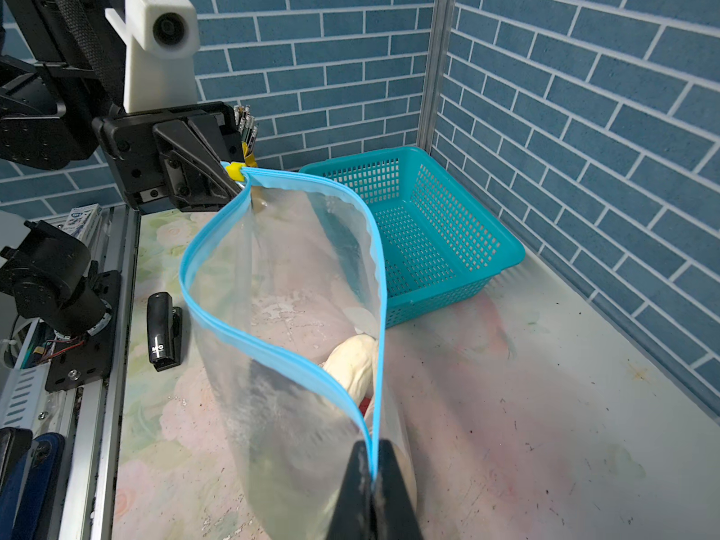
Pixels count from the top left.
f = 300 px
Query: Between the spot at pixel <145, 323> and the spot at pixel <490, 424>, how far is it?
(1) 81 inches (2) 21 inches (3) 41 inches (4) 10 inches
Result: 2
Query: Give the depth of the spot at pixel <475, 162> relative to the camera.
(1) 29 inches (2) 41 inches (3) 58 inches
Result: 1
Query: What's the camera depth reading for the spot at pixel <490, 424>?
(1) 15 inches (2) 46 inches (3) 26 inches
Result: 1
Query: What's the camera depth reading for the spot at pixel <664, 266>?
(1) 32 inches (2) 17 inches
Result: 2
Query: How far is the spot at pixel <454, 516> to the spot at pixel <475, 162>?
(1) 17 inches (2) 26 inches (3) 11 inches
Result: 2
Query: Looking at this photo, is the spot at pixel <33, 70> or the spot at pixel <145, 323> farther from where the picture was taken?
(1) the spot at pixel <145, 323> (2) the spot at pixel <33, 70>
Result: 1
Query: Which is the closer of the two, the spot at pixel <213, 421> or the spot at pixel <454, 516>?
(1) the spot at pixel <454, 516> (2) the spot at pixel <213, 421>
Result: 1
